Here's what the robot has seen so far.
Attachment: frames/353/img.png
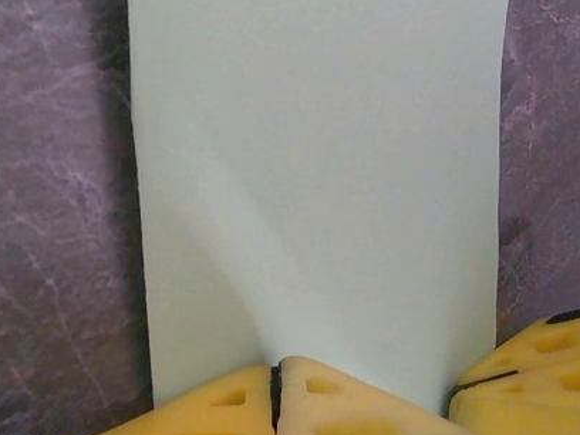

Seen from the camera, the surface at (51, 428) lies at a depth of 7.3 centimeters.
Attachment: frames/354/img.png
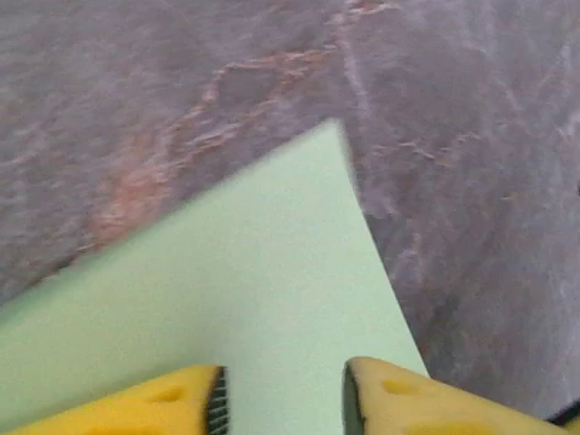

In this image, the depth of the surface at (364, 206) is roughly 13.1 centimeters.
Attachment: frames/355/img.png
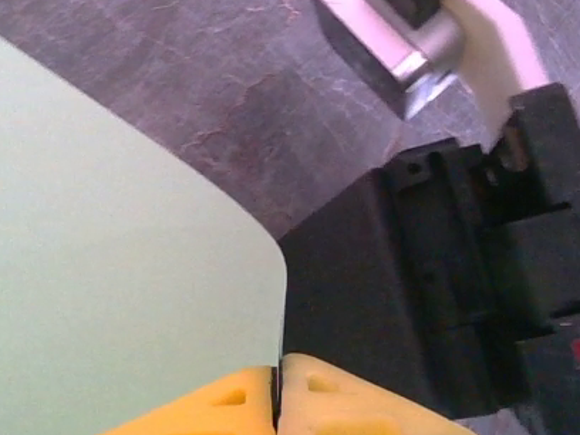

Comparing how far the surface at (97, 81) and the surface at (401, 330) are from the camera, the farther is the surface at (97, 81).
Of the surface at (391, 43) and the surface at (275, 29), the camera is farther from the surface at (275, 29).
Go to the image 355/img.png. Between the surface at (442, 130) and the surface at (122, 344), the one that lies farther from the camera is the surface at (442, 130).
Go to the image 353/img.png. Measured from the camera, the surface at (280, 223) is 9.2 centimeters away.
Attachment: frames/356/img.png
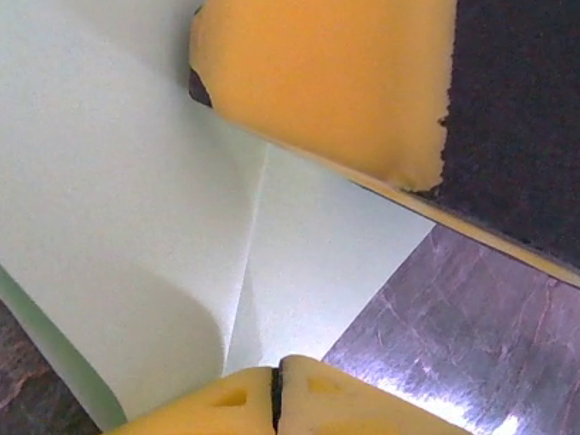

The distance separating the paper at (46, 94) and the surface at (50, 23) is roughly 0.9 centimeters.
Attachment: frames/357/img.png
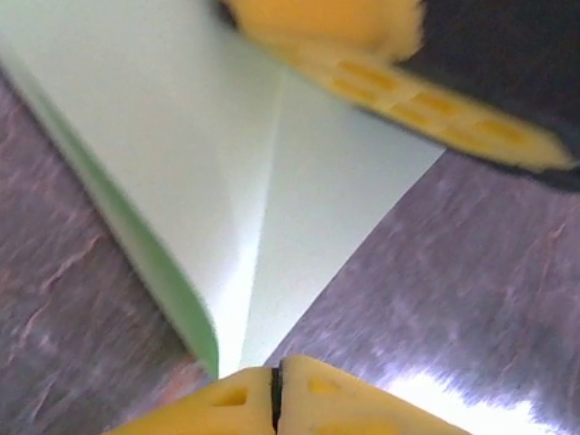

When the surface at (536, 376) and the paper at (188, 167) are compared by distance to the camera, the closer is the paper at (188, 167).
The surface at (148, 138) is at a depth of 9.3 centimeters.
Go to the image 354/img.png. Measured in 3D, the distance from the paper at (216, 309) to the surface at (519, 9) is 14.8 centimeters.
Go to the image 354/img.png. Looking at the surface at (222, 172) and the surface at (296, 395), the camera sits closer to the surface at (222, 172).
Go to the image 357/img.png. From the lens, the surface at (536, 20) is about 7.3 centimeters away.
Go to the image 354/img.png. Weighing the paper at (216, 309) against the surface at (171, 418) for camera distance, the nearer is the surface at (171, 418).
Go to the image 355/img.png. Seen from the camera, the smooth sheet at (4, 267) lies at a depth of 13.9 centimeters.
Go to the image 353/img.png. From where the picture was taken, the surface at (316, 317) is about 10.2 centimeters away.
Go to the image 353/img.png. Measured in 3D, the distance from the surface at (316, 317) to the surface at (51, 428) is 4.7 centimeters.
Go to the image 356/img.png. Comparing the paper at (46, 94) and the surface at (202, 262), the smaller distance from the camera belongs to the paper at (46, 94).
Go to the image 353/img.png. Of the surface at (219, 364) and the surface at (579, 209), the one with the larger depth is the surface at (579, 209).
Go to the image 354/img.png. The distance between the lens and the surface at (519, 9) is 18.2 centimeters.
